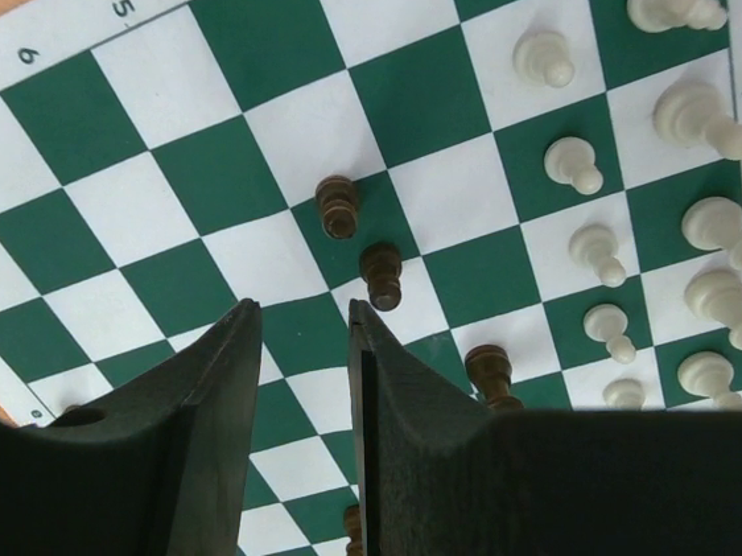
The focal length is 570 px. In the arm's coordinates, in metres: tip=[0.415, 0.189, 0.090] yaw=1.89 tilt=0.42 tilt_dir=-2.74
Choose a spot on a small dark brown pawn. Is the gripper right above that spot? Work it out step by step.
Small dark brown pawn: pixel (379, 262)
Spot straight below the gripper: (317, 213)
Offset right in the image ≈ 0.022 m
Offset up in the image ≈ -0.016 m
Image right, in the arm's axes = (cos(yaw), sin(yaw)) = (cos(1.89), sin(1.89)) = (-0.314, 0.949)
Image up, in the arm's axes = (-sin(yaw), cos(yaw)) = (-0.949, -0.314)
Move = offset right × image right + offset up × image up = 0.022 × (-0.314, 0.949) + (-0.016) × (-0.949, -0.314) = (0.008, 0.026) m
Target = tip + move = (0.415, 0.189) + (0.008, 0.026) = (0.423, 0.215) m
Distance to move = √(0.008² + 0.026²) = 0.027 m
Lined up (within 0.02 m)? 0.027 ≥ 0.02, so no
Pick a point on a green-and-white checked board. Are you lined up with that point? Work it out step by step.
Green-and-white checked board: pixel (65, 176)
Spot straight below the gripper: (317, 213)
Offset right in the image ≈ -0.090 m
Offset up in the image ≈ 0.013 m
Image right, in the arm's axes = (cos(yaw), sin(yaw)) = (cos(1.89), sin(1.89)) = (-0.314, 0.949)
Image up, in the arm's axes = (-sin(yaw), cos(yaw)) = (-0.949, -0.314)
Move = offset right × image right + offset up × image up = -0.090 × (-0.314, 0.949) + 0.013 × (-0.949, -0.314) = (0.016, -0.089) m
Target = tip + move = (0.415, 0.189) + (0.016, -0.089) = (0.431, 0.100) m
Distance to move = √(0.016² + (-0.089)²) = 0.090 m
Lined up (within 0.02 m)? 0.090 ≥ 0.02, so no
